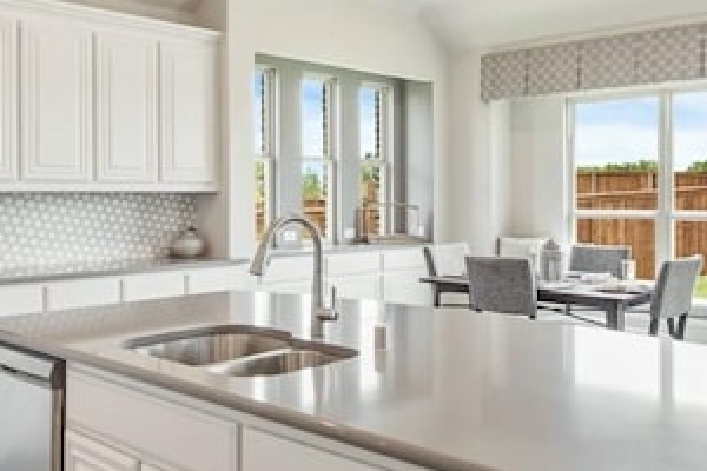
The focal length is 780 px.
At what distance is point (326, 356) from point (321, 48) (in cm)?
418

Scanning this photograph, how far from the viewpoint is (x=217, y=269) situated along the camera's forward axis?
5204 mm

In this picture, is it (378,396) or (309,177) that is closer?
(378,396)

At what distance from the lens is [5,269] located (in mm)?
4819

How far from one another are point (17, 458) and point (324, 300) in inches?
40.5

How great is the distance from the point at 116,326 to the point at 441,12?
4.83 metres

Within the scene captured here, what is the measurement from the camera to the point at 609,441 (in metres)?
1.29

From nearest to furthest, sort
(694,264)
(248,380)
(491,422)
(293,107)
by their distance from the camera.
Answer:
(491,422)
(248,380)
(694,264)
(293,107)

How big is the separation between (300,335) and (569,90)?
4.60 meters

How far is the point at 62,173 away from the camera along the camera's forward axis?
15.6ft

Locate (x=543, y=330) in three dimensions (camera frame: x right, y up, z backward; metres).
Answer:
(0.58, -0.29, -2.30)

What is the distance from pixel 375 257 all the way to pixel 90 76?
99.0 inches

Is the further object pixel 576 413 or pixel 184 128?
pixel 184 128

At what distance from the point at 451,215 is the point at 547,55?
1685mm

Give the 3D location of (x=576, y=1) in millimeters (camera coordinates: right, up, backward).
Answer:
(1723, 1808, -5795)

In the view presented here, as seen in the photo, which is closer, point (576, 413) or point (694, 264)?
point (576, 413)

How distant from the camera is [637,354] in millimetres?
1949

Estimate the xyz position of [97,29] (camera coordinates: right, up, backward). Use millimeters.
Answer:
(-1518, 1249, -4877)

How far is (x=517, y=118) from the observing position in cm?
699

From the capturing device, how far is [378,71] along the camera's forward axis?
644 cm

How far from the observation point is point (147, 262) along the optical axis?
209 inches

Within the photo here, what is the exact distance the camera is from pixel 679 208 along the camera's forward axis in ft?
19.7

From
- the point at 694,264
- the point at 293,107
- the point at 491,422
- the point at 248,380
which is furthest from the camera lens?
the point at 293,107
